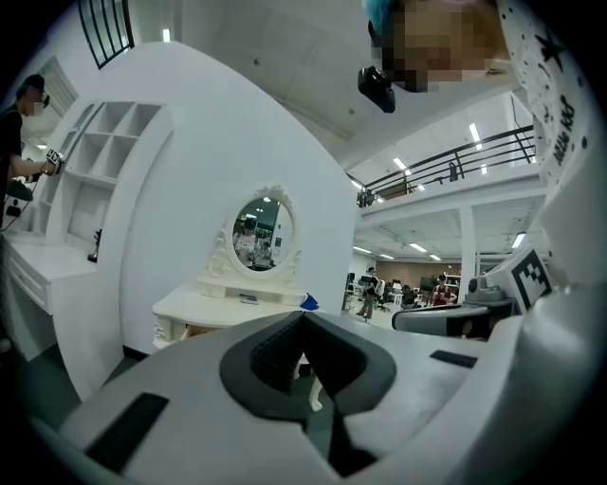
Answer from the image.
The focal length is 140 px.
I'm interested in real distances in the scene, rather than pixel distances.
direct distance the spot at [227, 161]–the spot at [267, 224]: 0.58m.
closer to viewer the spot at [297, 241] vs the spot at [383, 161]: The spot at [297, 241].
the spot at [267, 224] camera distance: 1.06m.
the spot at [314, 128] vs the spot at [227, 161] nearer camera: The spot at [227, 161].
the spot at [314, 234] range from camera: 1.22m.
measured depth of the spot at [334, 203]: 1.35m.
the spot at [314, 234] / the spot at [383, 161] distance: 5.82m.
